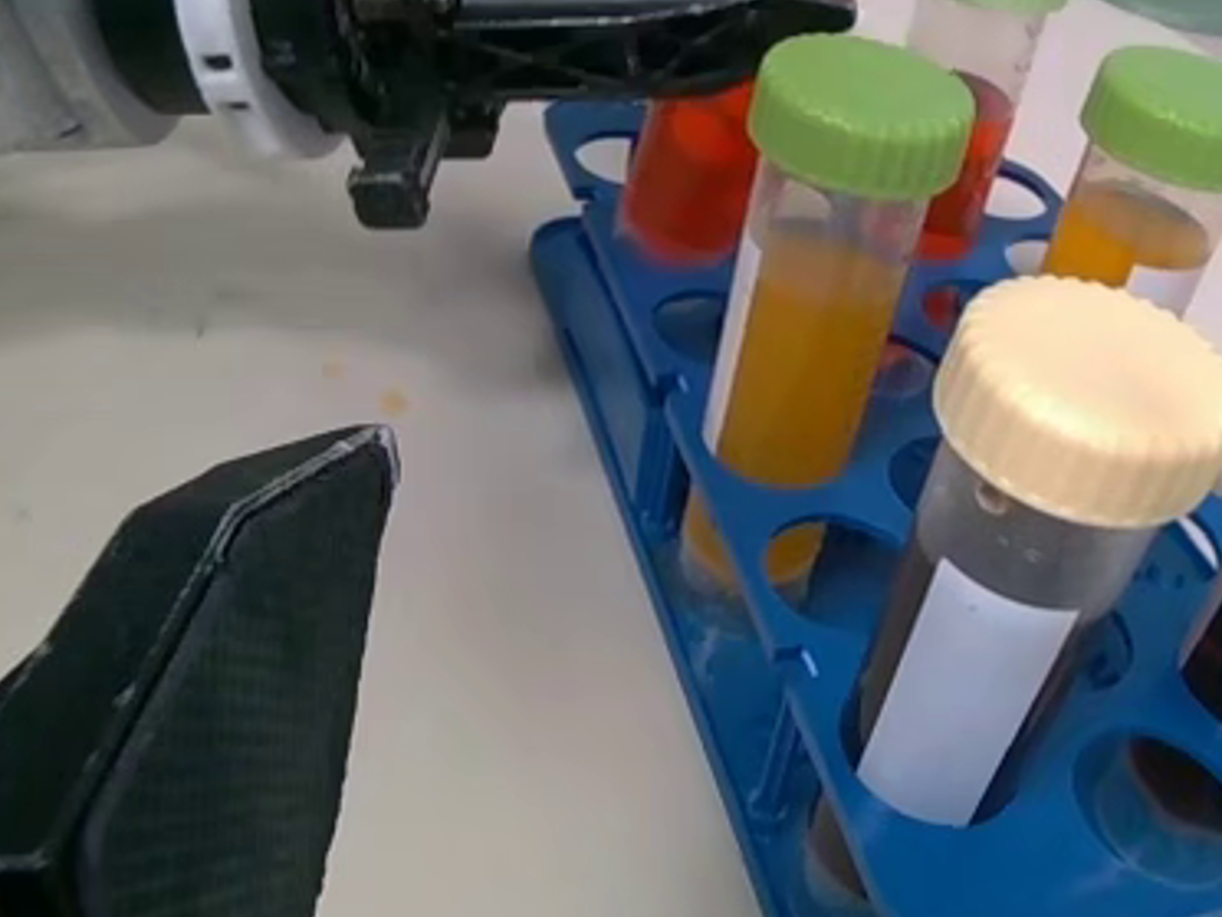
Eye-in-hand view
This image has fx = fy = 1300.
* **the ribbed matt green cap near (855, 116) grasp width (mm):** 32
